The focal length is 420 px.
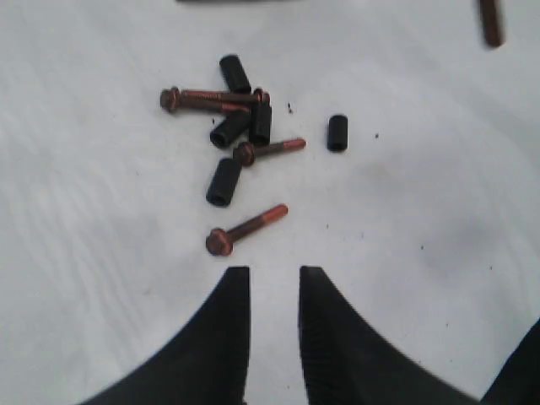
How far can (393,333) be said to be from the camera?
0.323 meters

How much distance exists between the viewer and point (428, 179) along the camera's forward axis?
433mm

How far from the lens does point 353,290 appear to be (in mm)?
323

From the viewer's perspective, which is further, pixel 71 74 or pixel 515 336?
pixel 515 336

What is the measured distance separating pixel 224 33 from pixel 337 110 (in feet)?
0.423

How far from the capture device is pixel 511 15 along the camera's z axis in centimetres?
71.0

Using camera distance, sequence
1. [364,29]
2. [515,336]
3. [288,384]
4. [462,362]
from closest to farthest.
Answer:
[288,384]
[462,362]
[515,336]
[364,29]

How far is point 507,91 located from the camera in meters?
0.621

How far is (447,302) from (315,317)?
1.053 ft

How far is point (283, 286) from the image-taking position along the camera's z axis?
294mm

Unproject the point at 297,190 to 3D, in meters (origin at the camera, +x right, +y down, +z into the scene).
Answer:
(0.022, 0.005, 0.340)

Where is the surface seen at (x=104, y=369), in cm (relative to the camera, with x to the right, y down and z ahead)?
(-8.7, 9.7, 22.0)

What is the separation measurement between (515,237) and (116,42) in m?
0.444

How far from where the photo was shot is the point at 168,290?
0.254 metres

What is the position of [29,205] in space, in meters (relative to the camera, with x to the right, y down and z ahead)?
(-0.136, 0.012, 0.237)

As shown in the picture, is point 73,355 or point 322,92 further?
point 322,92

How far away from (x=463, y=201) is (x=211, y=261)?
0.982 feet

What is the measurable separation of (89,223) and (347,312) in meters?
0.201

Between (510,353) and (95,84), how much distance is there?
41.1 cm

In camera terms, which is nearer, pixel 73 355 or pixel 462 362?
pixel 73 355

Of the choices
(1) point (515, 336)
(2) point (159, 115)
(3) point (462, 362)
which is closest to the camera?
(2) point (159, 115)

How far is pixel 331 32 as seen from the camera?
1.525ft

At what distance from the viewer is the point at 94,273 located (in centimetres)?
23.8
